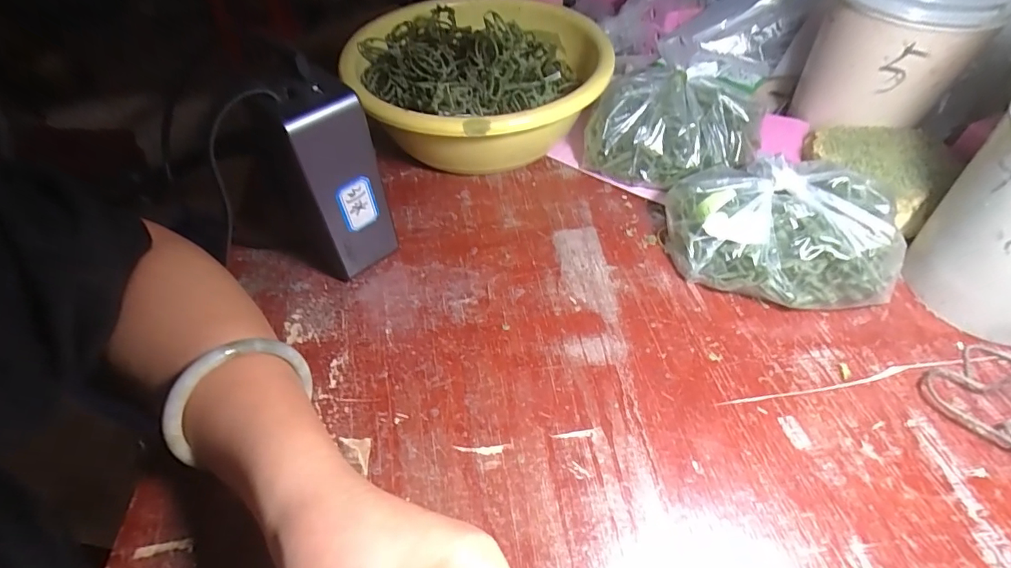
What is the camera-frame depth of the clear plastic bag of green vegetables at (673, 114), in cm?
39.3
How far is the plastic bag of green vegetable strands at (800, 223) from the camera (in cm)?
32.5
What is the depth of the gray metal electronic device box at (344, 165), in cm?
30.8
